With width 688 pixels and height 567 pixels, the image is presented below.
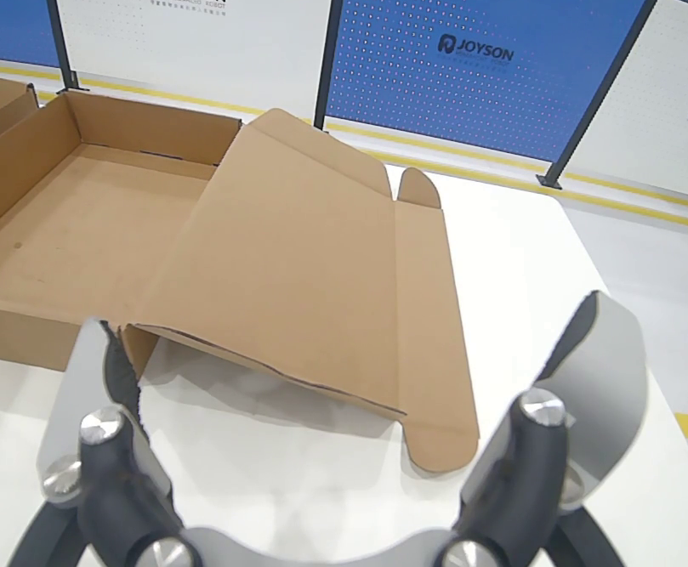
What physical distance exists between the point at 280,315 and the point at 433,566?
0.25 m

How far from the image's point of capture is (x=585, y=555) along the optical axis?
2.75 inches

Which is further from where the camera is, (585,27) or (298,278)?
(585,27)

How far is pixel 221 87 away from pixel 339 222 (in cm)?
232.0

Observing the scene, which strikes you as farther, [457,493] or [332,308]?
[332,308]

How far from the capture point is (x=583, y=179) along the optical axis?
2675 millimetres

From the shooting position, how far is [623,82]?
7.188 ft

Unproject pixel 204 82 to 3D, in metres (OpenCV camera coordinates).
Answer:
(-0.806, -1.171, 2.339)

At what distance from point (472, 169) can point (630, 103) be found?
895mm

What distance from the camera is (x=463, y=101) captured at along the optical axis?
2349mm

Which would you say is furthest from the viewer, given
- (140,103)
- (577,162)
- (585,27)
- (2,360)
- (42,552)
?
(577,162)

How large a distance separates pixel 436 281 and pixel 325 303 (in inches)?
5.83

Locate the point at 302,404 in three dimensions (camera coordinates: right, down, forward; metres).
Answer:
(-0.031, 0.093, 0.308)

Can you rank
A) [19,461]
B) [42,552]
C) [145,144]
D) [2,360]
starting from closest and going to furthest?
[42,552], [19,461], [2,360], [145,144]

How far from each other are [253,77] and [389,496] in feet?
8.16

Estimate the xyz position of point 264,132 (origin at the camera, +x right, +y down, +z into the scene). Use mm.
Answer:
(-91, -175, 473)

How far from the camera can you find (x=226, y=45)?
2.20 metres

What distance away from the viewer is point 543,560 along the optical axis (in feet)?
0.85

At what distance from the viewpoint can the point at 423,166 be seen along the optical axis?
2376 mm

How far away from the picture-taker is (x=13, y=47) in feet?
7.22

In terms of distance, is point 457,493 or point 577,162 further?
point 577,162

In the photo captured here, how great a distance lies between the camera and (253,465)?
26.8 centimetres

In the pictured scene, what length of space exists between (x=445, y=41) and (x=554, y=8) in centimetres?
52.7
